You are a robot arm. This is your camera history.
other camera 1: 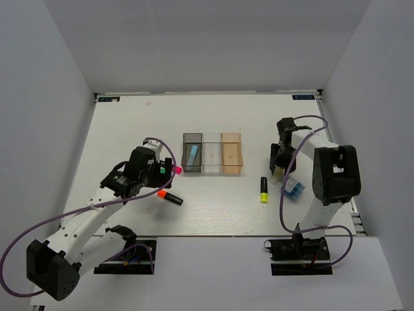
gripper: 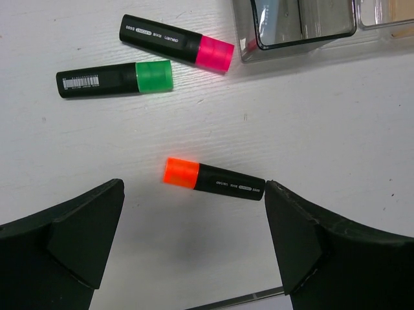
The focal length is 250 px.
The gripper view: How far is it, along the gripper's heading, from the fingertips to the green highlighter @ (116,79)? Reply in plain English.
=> Close to 11.8 cm.
